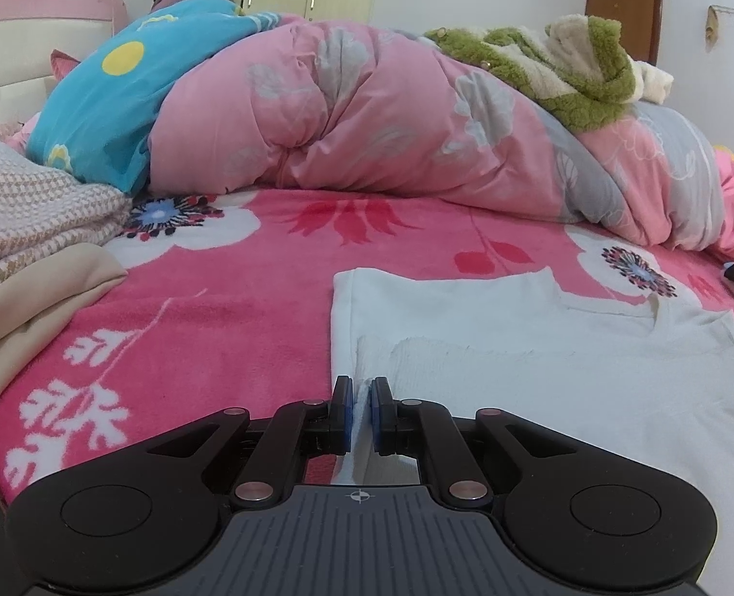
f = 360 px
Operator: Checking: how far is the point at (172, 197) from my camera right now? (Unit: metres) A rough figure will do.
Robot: 0.36 m
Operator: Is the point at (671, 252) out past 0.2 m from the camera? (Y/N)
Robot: Y
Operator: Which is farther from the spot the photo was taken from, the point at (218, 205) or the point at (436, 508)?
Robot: The point at (218, 205)
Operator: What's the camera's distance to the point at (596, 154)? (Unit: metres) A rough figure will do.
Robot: 0.42 m
